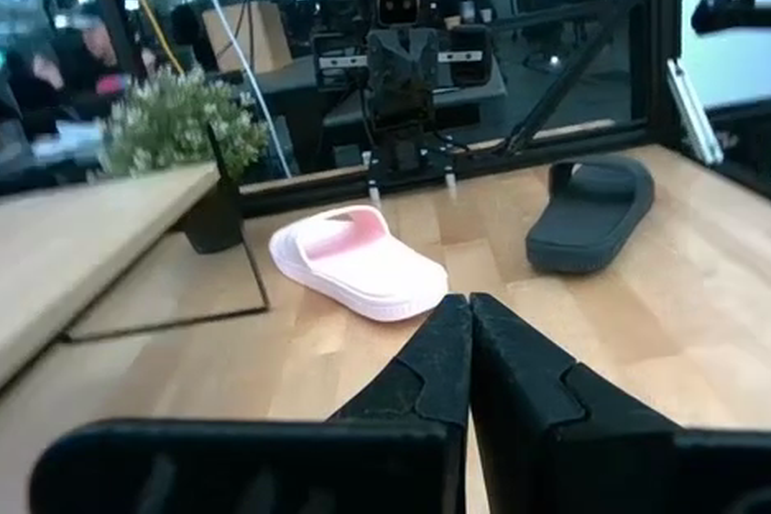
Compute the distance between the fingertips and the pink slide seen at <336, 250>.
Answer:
Close to 43.8 centimetres.
